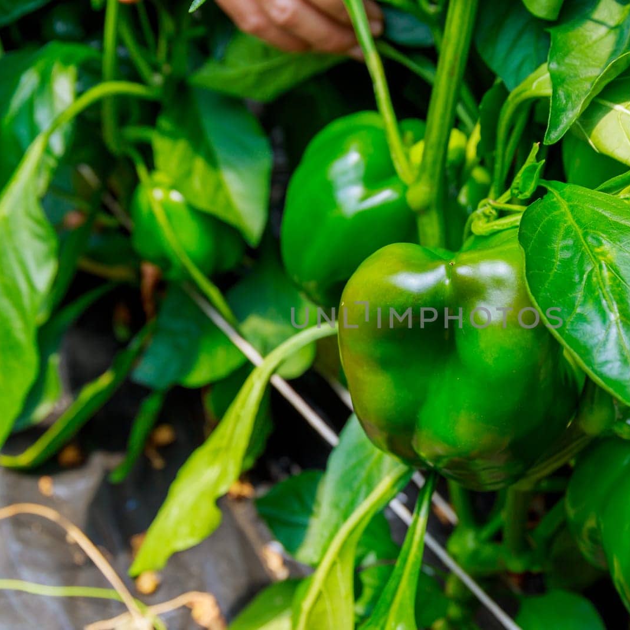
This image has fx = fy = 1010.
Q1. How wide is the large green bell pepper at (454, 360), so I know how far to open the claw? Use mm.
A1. ~82 mm

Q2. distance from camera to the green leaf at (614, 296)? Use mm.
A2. ~295 mm

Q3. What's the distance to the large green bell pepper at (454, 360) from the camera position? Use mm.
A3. ~377 mm

